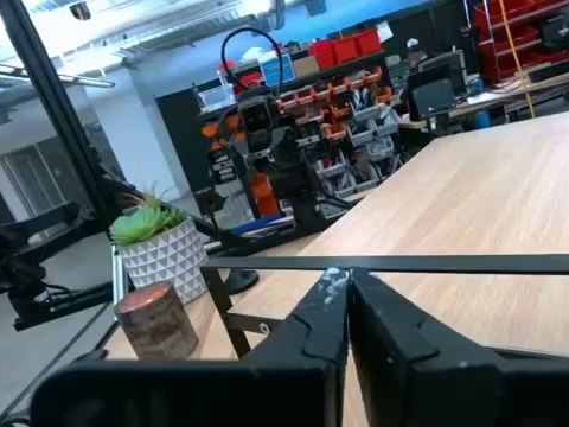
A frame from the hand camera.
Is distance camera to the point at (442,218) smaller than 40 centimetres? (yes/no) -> Yes
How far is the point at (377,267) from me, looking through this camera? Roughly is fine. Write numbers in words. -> Fifteen centimetres
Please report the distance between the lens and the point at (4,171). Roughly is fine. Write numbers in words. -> Four hundred eighty-one centimetres
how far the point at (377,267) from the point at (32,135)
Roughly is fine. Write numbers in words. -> Five hundred sixty-nine centimetres
